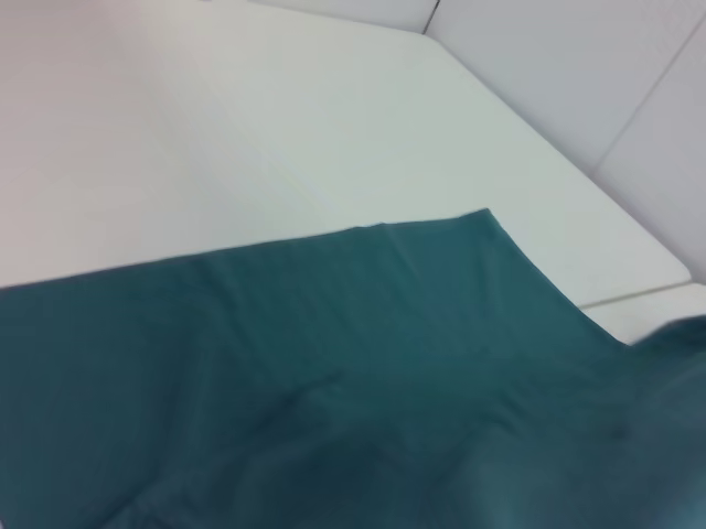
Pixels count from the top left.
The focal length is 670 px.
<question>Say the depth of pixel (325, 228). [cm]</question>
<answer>It's roughly 57.8cm from the lens.</answer>
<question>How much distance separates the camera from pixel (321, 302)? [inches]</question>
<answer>It's 19.7in away.</answer>
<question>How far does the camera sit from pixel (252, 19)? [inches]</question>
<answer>I'd estimate 34.3in.</answer>
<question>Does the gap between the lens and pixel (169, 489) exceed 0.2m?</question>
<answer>yes</answer>
